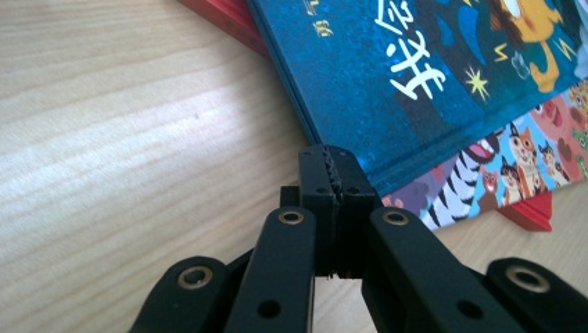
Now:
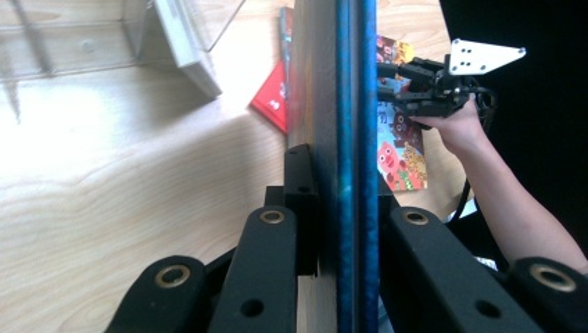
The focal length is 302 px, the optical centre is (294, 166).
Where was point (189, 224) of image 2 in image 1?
out of view
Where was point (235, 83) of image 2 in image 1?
out of view
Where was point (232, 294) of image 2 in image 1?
on the gripper
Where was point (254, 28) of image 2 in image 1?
out of view
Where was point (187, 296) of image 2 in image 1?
on the gripper
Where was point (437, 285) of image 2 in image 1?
on the gripper
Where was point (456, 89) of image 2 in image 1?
out of view
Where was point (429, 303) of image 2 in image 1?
on the gripper
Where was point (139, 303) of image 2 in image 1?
on the gripper
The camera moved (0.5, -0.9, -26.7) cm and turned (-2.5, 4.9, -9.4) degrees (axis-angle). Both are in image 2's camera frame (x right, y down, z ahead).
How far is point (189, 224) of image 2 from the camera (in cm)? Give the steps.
In image 1: out of view, so can't triangulate
Estimated depth: about 33.0 cm
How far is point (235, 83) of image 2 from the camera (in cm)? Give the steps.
In image 1: out of view, so can't triangulate
Estimated depth: about 37.6 cm
